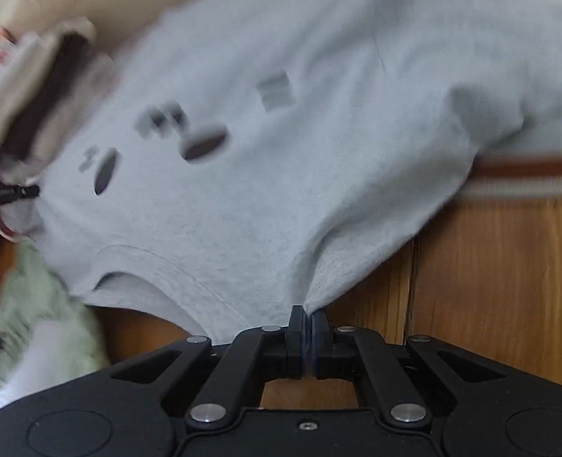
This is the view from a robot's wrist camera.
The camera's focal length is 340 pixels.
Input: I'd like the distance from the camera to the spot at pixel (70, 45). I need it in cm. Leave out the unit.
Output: 60.3
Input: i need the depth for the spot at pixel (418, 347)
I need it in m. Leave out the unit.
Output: 0.080
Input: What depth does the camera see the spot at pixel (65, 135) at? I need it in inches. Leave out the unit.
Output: 25.4
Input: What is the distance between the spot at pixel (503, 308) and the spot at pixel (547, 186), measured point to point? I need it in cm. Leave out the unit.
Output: 6.8
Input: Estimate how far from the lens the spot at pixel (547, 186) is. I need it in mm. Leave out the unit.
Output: 131
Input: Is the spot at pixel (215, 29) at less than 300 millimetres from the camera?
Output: No.
